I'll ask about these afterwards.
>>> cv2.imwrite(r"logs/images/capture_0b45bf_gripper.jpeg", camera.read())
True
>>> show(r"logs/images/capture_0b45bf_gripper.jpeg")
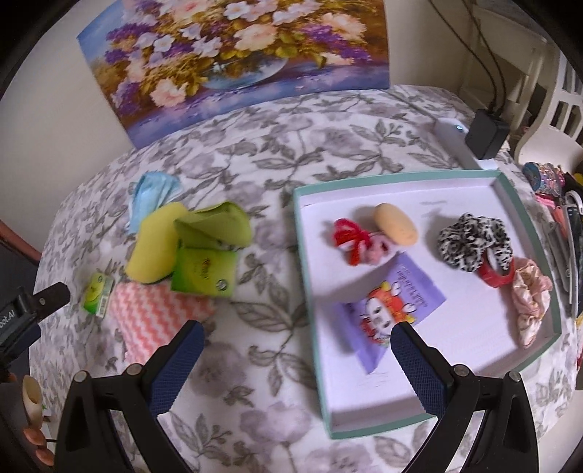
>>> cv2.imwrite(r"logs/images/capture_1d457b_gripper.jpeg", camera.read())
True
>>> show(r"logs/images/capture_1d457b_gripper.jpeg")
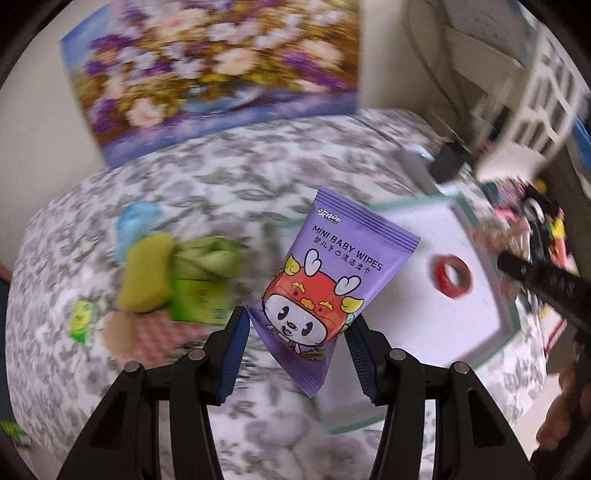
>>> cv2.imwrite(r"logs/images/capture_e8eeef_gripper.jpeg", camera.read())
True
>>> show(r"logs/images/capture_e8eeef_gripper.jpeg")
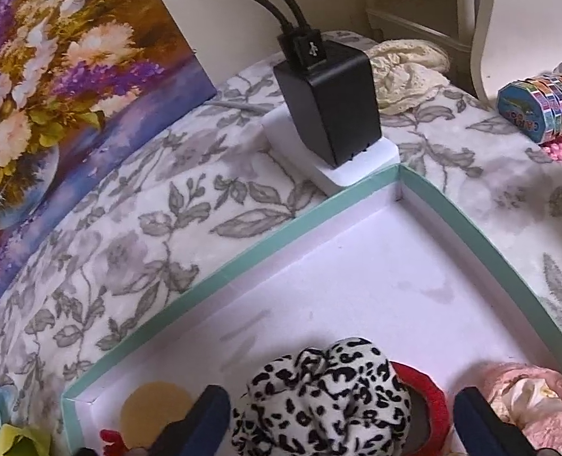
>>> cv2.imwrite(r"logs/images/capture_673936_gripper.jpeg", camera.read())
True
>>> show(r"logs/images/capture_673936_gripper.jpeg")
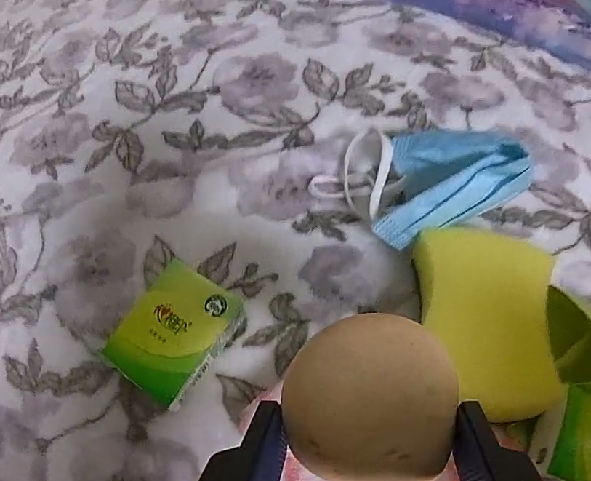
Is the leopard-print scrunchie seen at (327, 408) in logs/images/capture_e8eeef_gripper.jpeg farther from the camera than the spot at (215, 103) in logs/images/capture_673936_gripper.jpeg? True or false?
false
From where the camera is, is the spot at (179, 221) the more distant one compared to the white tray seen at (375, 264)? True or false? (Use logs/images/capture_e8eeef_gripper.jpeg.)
true
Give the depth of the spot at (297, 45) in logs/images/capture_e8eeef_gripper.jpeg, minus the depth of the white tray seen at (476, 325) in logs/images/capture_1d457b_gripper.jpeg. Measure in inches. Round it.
-3 in
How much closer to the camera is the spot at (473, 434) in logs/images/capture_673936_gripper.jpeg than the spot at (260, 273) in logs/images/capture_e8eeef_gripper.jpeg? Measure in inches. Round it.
4 in
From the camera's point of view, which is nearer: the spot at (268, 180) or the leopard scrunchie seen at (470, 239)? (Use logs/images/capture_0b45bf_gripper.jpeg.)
the leopard scrunchie seen at (470, 239)
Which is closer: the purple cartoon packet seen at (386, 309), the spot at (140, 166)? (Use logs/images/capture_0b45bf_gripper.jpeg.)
the purple cartoon packet seen at (386, 309)
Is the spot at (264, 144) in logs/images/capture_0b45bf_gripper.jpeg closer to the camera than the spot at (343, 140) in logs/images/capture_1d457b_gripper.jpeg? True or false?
true
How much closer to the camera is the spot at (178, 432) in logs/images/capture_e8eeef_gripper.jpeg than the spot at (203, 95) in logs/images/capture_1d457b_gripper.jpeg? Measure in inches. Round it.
10 in
